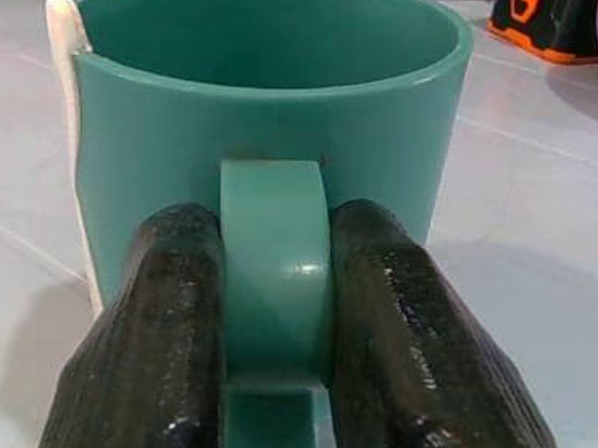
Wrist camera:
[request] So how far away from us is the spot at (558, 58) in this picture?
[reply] 43.3 cm.
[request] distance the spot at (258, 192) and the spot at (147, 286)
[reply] 2.6 cm.
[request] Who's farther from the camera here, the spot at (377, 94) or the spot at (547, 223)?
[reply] The spot at (547, 223).
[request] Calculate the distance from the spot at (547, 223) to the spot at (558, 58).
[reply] 20.5 cm.
